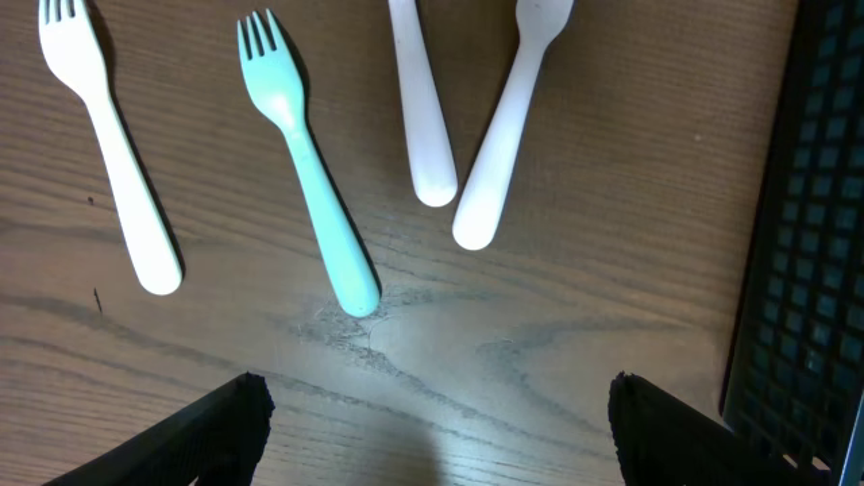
- Give the lateral move that would center the gripper on the teal fork located at (308, 182).
(A) left: 63 millimetres (B) right: 63 millimetres
- A
- My fingers vs the white fork located at (107, 155): how far apart, left to right?
(A) left: 166 millimetres (B) right: 166 millimetres
- A
- How much approach distance remains between the fingertips and the white fork located at (107, 155)?
(A) 263 millimetres (B) 146 millimetres (C) 81 millimetres
- B
